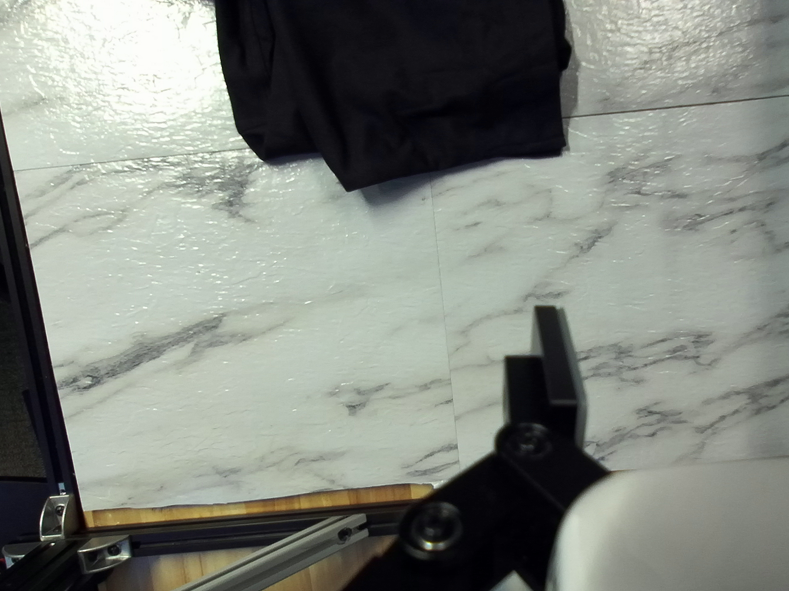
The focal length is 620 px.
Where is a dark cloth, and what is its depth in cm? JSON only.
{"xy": [405, 87], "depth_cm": 43.7}
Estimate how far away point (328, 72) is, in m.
0.436
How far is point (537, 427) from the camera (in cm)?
10.9
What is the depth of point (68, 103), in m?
0.449
